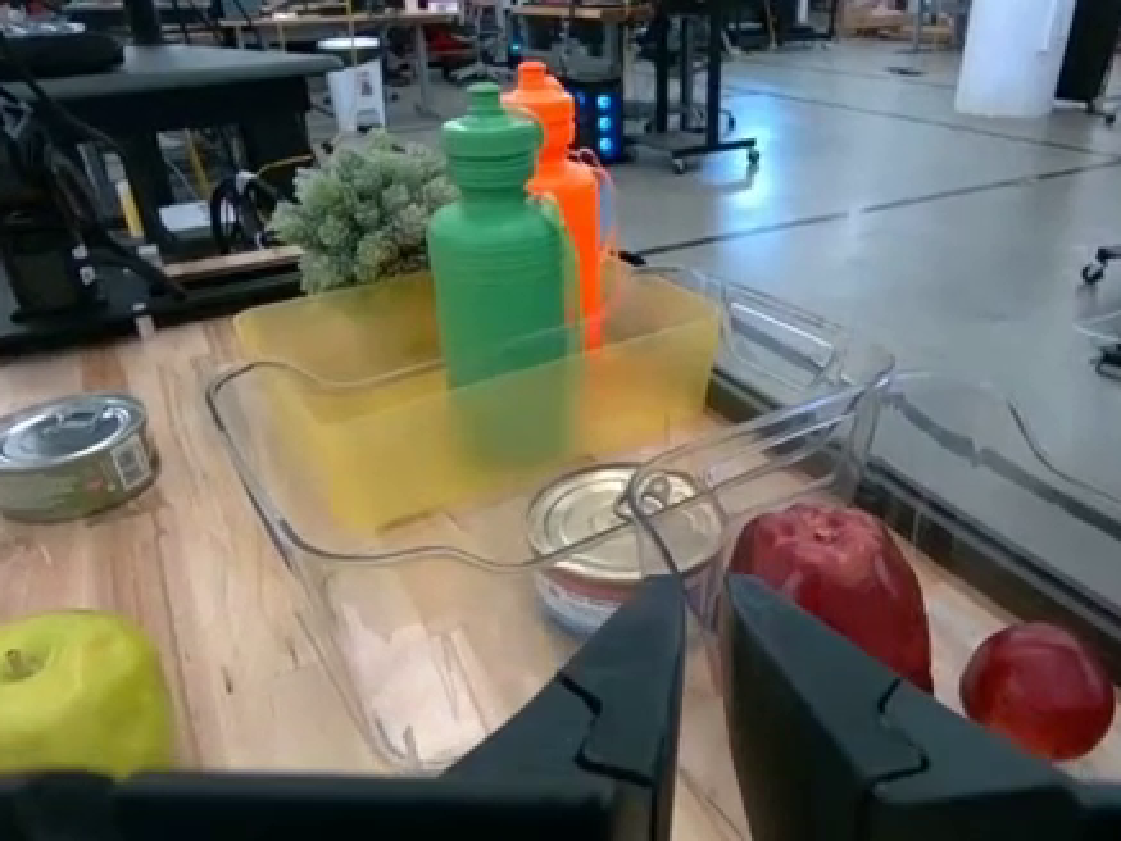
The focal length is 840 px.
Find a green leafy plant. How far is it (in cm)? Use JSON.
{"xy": [373, 193], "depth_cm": 55.3}
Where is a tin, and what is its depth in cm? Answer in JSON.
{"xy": [588, 580], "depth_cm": 32.8}
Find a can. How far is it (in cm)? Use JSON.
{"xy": [65, 457], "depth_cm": 43.1}
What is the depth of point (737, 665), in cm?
9.3
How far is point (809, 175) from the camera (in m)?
4.677
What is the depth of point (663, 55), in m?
4.821
